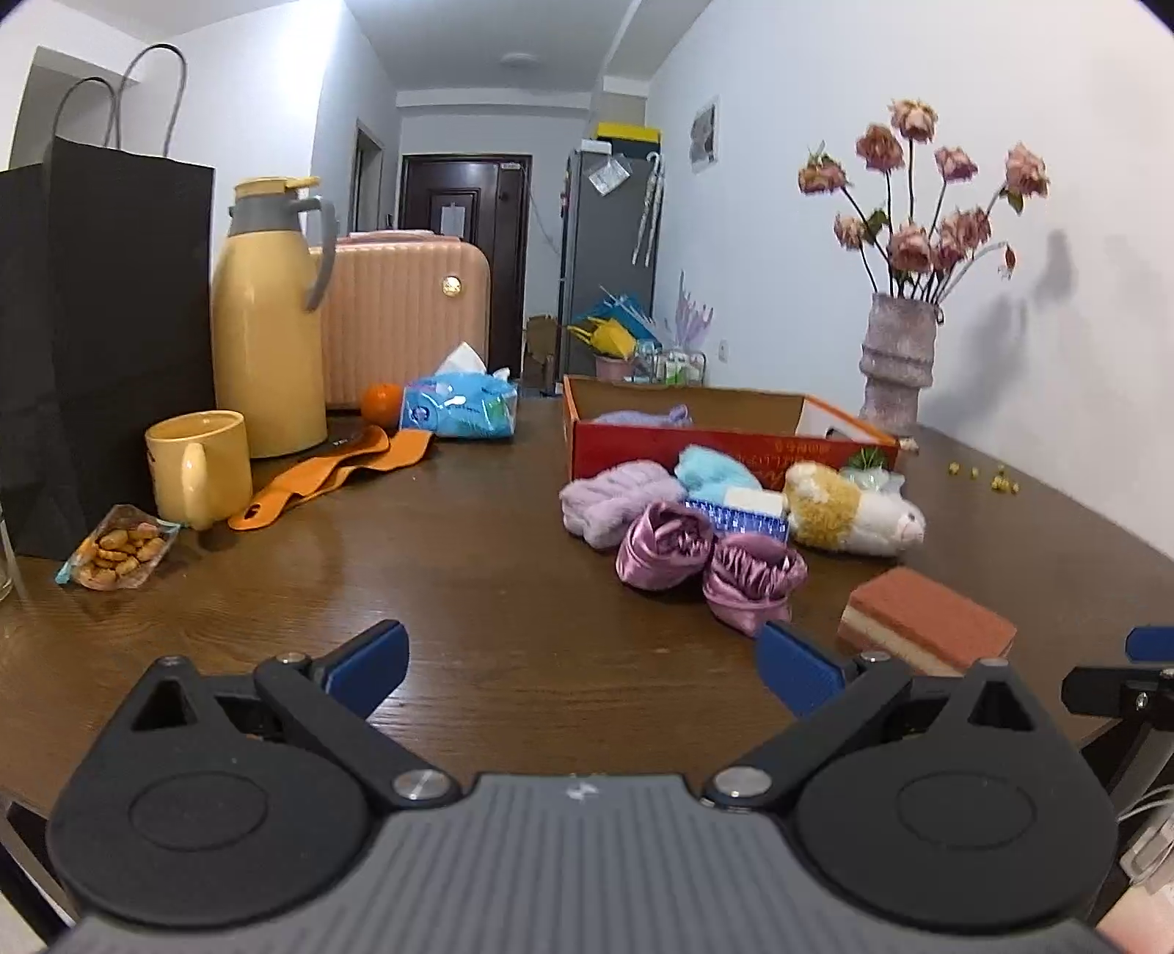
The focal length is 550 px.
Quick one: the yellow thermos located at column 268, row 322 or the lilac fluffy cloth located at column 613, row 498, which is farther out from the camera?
yellow thermos
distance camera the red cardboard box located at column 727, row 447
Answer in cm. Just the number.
47.1
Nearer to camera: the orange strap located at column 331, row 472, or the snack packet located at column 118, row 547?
snack packet
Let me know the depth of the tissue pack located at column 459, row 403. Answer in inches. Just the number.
23.7
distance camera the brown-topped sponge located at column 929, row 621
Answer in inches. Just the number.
10.1
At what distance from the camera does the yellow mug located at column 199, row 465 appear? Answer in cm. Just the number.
32.8
